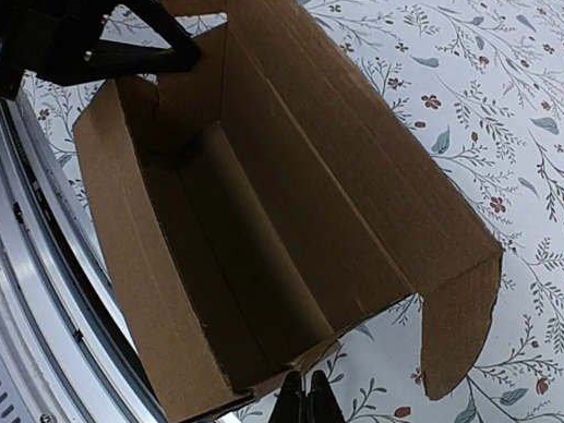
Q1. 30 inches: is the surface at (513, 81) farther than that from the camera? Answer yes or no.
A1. no

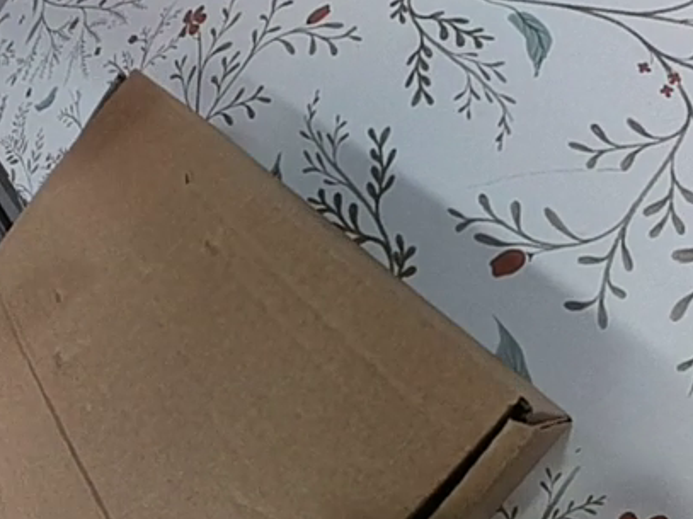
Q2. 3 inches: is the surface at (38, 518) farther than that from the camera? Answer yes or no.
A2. yes

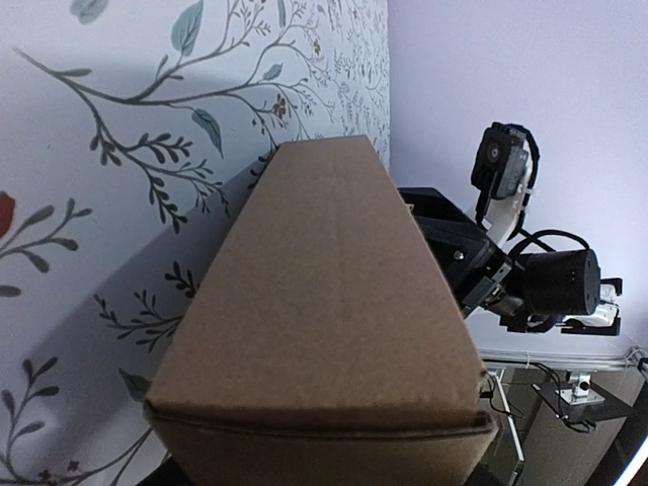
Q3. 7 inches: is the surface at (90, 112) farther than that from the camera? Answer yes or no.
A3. no

